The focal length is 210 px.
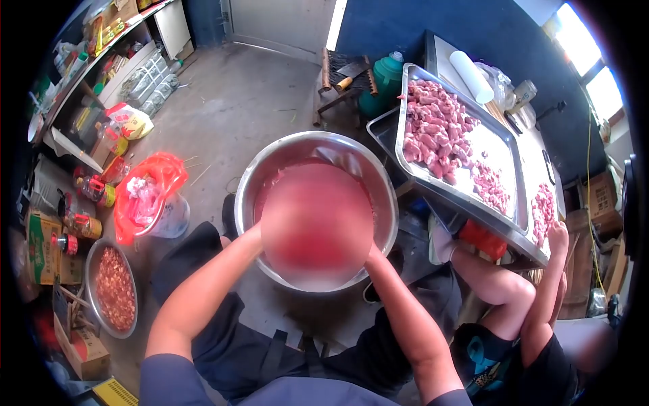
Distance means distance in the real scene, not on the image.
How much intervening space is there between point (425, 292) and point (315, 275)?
0.785ft

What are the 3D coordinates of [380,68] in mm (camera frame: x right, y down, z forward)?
(244, -600, 718)

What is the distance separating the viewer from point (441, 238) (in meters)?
0.679

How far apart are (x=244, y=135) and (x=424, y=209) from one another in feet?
2.909

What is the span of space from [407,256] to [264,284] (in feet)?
1.965

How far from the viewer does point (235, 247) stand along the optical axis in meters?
0.327

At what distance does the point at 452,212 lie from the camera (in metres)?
0.638

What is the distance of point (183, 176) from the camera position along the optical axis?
58.5 cm

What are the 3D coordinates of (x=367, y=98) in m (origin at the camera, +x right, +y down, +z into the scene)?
(0.220, -0.550, 0.921)

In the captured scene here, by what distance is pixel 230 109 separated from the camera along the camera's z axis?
2.884 feet

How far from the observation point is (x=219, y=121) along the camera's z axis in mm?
850

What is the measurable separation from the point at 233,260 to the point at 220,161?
63.9 centimetres

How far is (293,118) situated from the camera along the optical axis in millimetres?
901

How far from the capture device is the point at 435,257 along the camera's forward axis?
70.1cm

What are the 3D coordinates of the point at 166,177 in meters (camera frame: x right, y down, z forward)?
(-0.528, -0.104, 0.549)

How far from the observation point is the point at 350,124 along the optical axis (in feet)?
3.070
